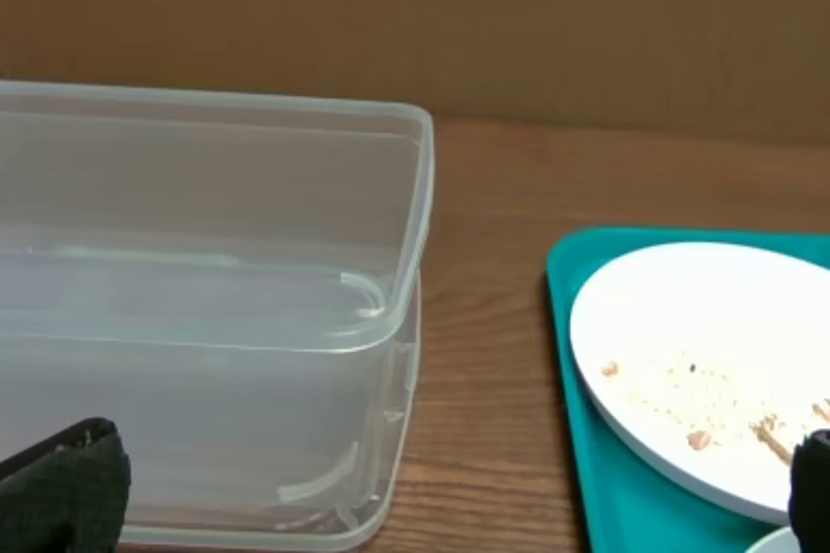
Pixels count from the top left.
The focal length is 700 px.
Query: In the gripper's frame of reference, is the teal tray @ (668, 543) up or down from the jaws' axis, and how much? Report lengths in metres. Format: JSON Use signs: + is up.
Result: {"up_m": -0.160}
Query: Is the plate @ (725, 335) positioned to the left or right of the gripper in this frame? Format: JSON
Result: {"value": "right"}
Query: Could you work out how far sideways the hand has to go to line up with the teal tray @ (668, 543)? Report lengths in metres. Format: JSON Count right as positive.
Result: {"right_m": 0.079}
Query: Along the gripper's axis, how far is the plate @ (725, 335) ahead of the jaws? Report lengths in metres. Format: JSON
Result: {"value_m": 0.231}
